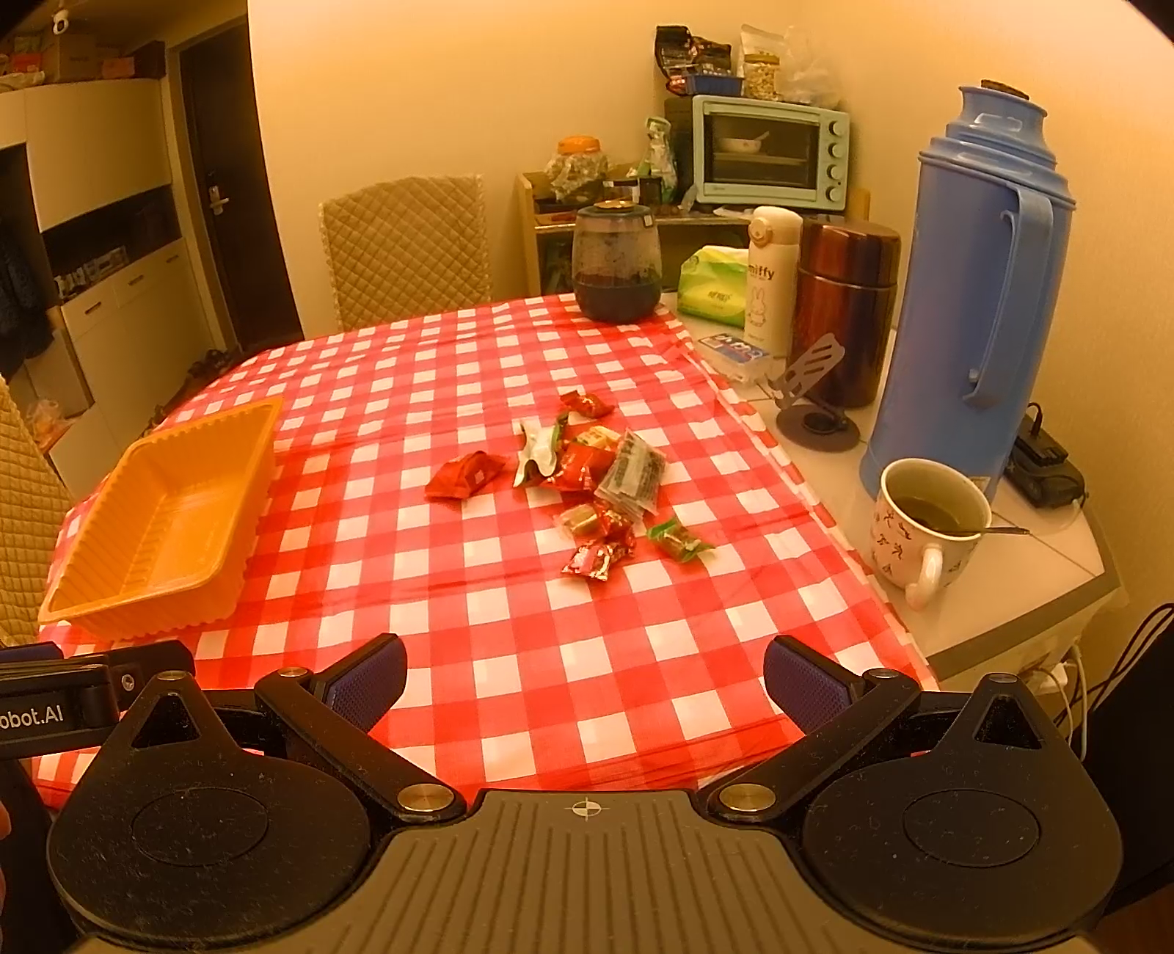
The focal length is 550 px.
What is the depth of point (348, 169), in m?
1.25
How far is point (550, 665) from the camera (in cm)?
32.7
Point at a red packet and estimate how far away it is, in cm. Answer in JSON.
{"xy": [458, 478], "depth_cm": 44.4}
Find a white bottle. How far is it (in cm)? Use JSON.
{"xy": [772, 263], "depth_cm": 57.1}
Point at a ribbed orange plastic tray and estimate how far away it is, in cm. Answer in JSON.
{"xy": [161, 551], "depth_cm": 41.9}
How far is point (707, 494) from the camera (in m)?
0.44
